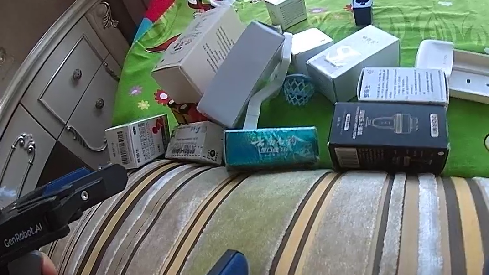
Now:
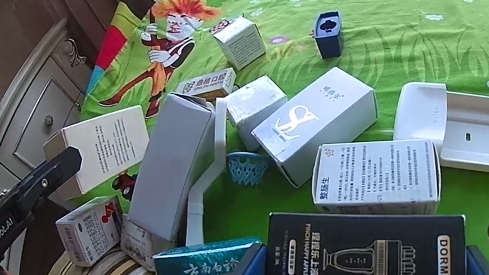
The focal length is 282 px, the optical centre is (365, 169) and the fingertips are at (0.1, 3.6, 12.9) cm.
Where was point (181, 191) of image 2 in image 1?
[252, 89]
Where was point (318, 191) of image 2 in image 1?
[362, 93]
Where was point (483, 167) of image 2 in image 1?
[480, 97]
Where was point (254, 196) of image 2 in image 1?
[300, 114]
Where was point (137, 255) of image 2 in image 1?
[186, 152]
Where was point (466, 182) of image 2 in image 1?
[467, 108]
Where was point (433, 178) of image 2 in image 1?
[443, 90]
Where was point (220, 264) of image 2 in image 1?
[283, 139]
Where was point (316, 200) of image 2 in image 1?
[361, 98]
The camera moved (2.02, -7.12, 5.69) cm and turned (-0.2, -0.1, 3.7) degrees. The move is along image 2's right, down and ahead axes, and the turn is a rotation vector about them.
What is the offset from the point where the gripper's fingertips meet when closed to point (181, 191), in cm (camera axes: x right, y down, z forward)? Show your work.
In image 1: (252, 89)
Lens distortion: too large to triangulate
Estimated depth ≈ 14.4 cm
Right of the camera ≈ -11.1 cm
Down from the camera ≈ 1.3 cm
Offset = (right, down, depth) - fingertips = (-11.1, 1.3, 14.4) - (0.1, 3.6, 12.9) = (-11.2, -2.3, 1.5) cm
Between the fingers? no
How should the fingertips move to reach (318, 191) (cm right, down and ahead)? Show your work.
In image 1: (362, 93)
Lens distortion: small
Corrected for the turn = (362, 93) rotated by (0.2, 0.1, -3.7) degrees = (358, 92)
Parallax in y = 92 - 191 = -99 px
Pixels from centre = 92 - 169 = -77 px
Depth = (focal length * move down - pixels from centre * move ahead) / parallax = (282 * (-7.12) - (-77) * 5.69) / (-99) = (-2007.84 - (-438.13)) / (-99) = -1569.71 / (-99) = 15.9 cm
Right of the camera = (x - centre x) * depth / focal length = (318 - 365) * 15.9 / 282 = -2.7 cm
Down from the camera = (y - centre y) * depth / focal length = (191 - 169) * 15.9 / 282 = 1.2 cm
Offset = (right, down, depth) - fingertips = (-2.7, 1.2, 15.9) - (0.1, 3.6, 12.9) = (-2.8, -2.4, 3.0) cm
Between the fingers? no
